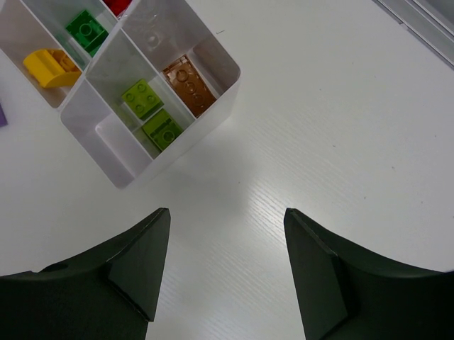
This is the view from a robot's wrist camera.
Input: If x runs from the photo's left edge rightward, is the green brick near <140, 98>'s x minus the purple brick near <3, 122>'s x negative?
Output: No
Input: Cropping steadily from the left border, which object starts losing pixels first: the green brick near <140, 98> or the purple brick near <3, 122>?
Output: The purple brick
